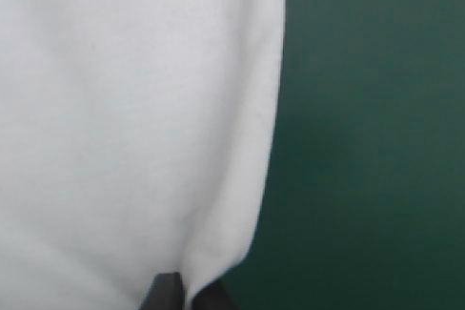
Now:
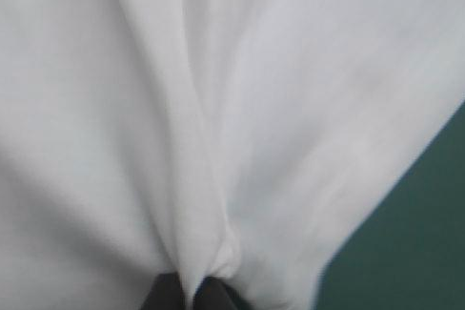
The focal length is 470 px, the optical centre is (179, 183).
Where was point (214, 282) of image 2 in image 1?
on the gripper
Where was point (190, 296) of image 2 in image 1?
on the gripper
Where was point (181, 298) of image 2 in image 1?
on the gripper
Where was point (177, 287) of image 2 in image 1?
on the gripper
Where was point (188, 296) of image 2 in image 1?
on the gripper
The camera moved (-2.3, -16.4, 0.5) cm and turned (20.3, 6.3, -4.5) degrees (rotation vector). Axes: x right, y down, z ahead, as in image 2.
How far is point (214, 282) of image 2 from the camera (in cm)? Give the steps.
Same point in image 1: it moves with the camera, so can't triangulate
Depth by eye ≈ 11.2 cm
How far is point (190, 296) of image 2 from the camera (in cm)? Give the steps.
Same point in image 1: it moves with the camera, so can't triangulate
Depth by eye ≈ 10.7 cm
